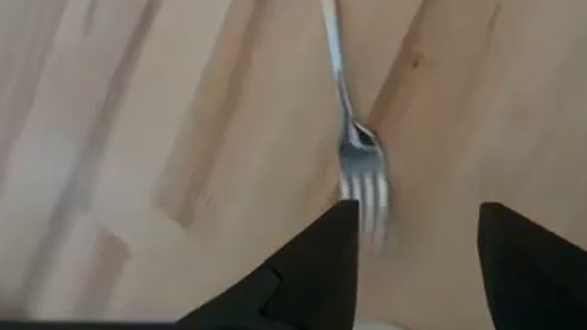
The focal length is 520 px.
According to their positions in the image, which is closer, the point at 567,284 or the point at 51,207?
the point at 567,284

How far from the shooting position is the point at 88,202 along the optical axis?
30.6cm

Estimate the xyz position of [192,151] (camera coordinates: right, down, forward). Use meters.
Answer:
(-0.049, -0.007, 0.270)

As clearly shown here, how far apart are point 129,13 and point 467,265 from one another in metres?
0.22

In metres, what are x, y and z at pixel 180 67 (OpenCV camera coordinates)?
(-0.057, -0.050, 0.274)

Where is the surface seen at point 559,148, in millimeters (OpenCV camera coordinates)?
(101, -6, 182)

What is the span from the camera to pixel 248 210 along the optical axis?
0.25 m

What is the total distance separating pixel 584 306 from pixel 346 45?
0.18 metres

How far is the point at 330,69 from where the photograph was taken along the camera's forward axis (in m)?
0.23

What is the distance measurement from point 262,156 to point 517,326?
17.8 cm

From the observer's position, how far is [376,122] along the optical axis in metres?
0.22

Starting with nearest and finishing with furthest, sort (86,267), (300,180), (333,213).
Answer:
(333,213)
(300,180)
(86,267)

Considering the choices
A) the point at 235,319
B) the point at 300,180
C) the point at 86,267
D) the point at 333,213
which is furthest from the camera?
the point at 86,267

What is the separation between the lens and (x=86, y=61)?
307 millimetres

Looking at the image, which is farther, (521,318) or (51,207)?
(51,207)

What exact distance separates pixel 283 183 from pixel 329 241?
16.0 centimetres

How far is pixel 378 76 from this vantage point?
21.9cm

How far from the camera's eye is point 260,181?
250 millimetres

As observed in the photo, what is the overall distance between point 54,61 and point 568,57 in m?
0.28

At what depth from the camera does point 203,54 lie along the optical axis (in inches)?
10.49

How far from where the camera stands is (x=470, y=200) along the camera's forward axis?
0.656 ft
